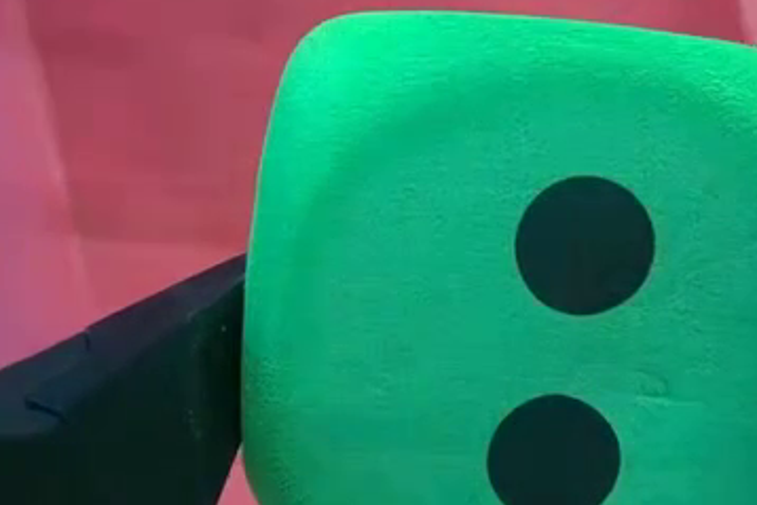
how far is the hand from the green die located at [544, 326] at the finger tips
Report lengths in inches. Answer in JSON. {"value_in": 1.2}
